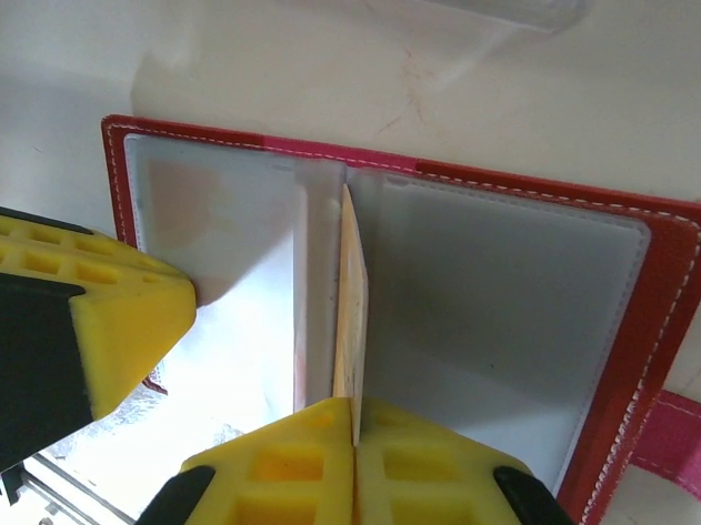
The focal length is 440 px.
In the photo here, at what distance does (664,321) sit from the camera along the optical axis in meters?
0.087

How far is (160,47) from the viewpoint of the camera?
0.120 m

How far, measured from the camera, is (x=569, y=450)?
105 millimetres

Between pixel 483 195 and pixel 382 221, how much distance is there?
2.5 cm

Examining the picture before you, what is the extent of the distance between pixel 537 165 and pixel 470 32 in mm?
30

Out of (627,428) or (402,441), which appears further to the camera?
(627,428)

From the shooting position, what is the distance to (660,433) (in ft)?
0.312

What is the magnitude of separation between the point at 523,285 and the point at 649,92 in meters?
0.044

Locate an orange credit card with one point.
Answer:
(351, 286)

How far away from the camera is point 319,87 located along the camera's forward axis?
104 mm

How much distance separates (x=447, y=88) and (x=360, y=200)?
0.107 ft

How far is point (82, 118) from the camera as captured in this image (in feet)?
0.472

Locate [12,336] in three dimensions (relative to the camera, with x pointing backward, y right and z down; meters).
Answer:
(-0.092, -0.073, 0.016)

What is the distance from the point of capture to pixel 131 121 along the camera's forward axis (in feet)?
0.433

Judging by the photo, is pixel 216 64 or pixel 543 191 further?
pixel 216 64

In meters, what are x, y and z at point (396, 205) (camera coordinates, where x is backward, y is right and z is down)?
(-0.106, 0.011, -0.014)

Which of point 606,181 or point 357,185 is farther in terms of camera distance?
point 357,185

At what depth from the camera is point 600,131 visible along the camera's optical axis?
0.082m
